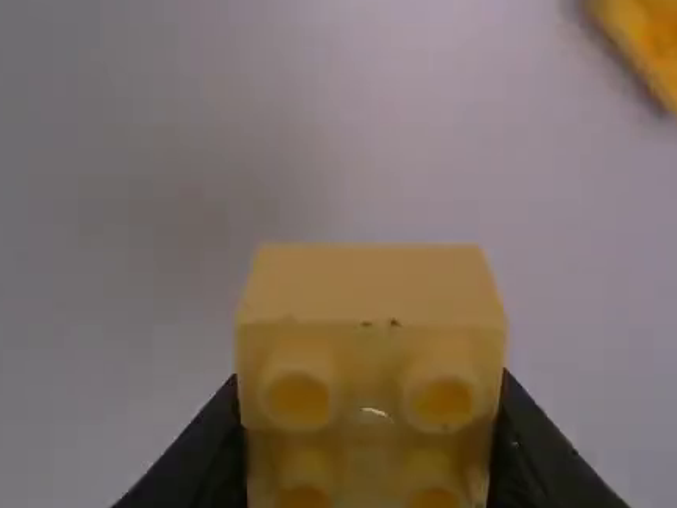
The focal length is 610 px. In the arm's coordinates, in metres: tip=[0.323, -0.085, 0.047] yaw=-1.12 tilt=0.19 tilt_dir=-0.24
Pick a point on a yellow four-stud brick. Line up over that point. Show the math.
Yellow four-stud brick: at (372, 288)
Going straight down, the gripper lands at: (369, 400)
Gap right in the picture: about 0.000 m
Gap up in the picture: about 0.022 m
Picture right, in the arm's axes = (cos(yaw), sin(yaw)) = (cos(-1.12), sin(-1.12)) = (0.436, -0.900)
Picture up, in the arm's axes = (-sin(yaw), cos(yaw)) = (0.900, 0.436)
Move = gap right * picture right + gap up * picture up = 0.000 * (0.436, -0.900) + 0.022 * (0.900, 0.436) = (0.020, 0.010) m
Target = tip + move = (0.323, -0.085) + (0.020, 0.010) = (0.343, -0.075) m
Distance to move = sqrt(0.020^2 + 0.010^2) = 0.022 m
Lined up to begin with (within 0.02 m)? 0.022 >= 0.02, so no
